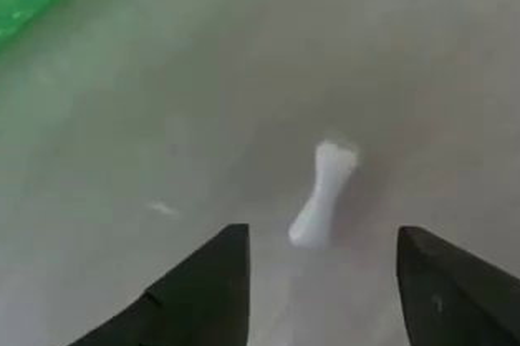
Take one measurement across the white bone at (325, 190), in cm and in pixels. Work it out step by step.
Physical size ≈ 2.7 cm
Edge pixels: (306, 248), (341, 143)
Apparent size = √((341 - 306)² + (248 - 143)²) = 111 px
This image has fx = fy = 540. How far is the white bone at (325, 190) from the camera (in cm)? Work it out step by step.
Depth = focal length × physical size / apparent size = 540 × 2.7 / 111 = 13.1 cm
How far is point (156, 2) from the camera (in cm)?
12.6
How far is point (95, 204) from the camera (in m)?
0.140
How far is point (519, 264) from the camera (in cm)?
11.6
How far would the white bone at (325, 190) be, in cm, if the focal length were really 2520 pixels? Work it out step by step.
Depth = focal length × physical size / apparent size = 2520 × 2.7 / 111 = 61.3 cm
